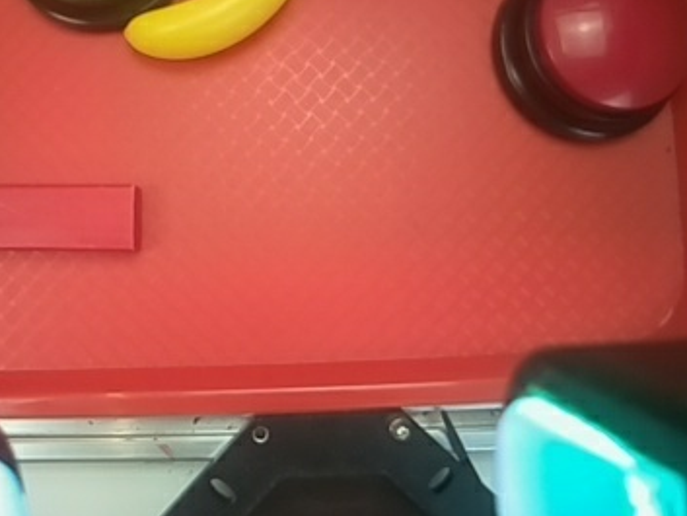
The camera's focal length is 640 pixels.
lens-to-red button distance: 11.1 in.
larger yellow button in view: N.
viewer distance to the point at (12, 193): 10.5 in.
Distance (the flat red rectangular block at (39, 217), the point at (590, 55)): 9.9 in.
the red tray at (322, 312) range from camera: 11.5 in.
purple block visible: N.
